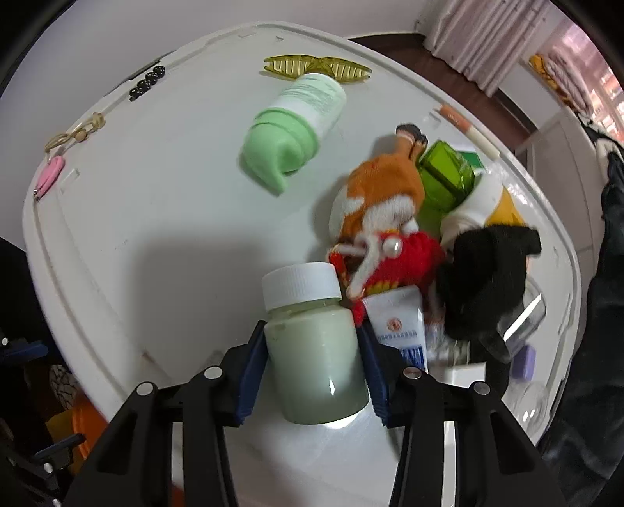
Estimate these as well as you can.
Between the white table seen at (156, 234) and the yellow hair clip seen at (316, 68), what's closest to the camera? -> the white table
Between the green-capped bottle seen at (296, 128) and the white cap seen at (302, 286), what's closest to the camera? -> the white cap
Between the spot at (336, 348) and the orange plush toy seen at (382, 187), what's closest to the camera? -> the spot at (336, 348)
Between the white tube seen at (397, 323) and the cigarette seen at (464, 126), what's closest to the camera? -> the white tube
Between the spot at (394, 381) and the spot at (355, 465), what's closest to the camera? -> the spot at (394, 381)
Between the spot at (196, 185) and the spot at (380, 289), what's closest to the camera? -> the spot at (380, 289)
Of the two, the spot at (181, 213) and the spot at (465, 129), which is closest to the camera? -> the spot at (181, 213)
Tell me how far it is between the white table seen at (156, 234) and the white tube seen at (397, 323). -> 5.9 inches
